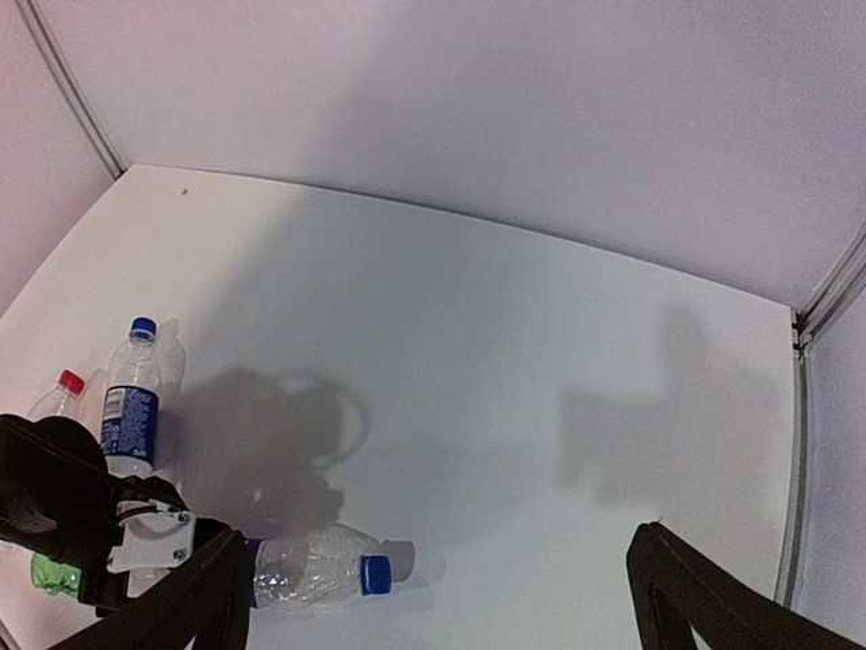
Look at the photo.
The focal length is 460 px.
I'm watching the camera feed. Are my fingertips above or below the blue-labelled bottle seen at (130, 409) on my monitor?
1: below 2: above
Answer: 1: below
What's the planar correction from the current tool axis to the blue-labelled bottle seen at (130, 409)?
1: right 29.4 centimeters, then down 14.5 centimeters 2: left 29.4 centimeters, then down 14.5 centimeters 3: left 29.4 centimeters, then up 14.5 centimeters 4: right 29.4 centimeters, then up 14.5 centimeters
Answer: 2: left 29.4 centimeters, then down 14.5 centimeters
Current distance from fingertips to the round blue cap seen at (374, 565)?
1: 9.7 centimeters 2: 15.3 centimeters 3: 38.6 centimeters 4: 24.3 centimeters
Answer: 4: 24.3 centimeters
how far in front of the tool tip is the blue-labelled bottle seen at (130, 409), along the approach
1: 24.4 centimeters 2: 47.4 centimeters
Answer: 1: 24.4 centimeters
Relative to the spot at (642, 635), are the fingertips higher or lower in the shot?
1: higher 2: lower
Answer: 1: higher
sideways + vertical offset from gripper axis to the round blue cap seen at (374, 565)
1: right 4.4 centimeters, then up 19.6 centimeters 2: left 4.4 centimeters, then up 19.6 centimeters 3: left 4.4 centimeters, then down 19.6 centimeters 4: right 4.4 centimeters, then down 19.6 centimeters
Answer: 3: left 4.4 centimeters, then down 19.6 centimeters
